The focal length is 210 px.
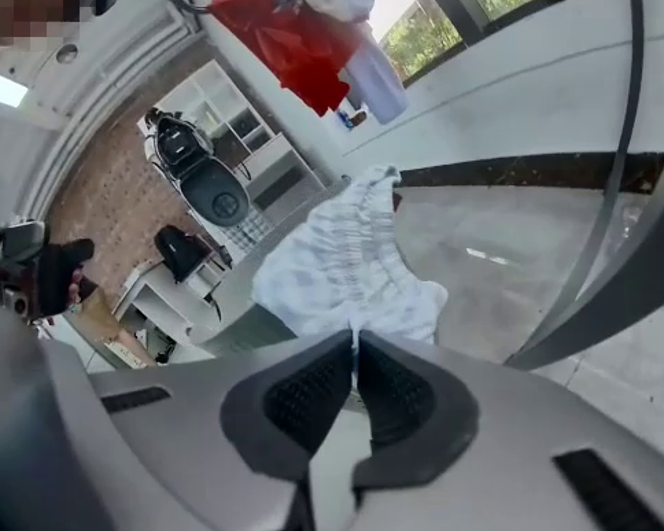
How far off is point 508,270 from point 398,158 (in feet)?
2.302

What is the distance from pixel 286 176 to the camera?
84.75 inches

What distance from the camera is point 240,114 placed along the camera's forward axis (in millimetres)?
1635

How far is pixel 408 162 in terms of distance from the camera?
30.92 inches

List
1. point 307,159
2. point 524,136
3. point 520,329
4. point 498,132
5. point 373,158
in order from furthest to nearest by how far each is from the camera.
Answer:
point 307,159 → point 373,158 → point 498,132 → point 524,136 → point 520,329

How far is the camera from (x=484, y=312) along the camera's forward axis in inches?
12.91

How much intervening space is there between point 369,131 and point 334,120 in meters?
0.452

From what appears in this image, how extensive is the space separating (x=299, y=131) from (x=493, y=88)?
1.710 m

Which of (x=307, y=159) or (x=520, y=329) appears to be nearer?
(x=520, y=329)

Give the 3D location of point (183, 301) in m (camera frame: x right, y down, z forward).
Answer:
(-1.555, 0.409, 1.990)

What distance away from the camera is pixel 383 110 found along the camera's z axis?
41.2cm

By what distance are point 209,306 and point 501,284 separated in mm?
2636

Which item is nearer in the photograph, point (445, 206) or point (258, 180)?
point (445, 206)

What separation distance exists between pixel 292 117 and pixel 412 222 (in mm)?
1483

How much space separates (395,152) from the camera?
0.803m

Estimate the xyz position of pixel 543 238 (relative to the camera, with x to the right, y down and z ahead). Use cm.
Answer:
(43.9, -4.1, 30.1)

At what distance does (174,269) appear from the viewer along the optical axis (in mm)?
1853

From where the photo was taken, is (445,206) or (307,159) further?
(307,159)

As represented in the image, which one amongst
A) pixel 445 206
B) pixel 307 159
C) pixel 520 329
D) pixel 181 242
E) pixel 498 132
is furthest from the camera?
pixel 307 159

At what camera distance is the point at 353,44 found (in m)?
0.303

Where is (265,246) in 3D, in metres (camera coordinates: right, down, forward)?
(-0.145, -0.040, 0.447)

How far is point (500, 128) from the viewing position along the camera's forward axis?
0.343 metres

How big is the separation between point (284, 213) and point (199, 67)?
1.821m
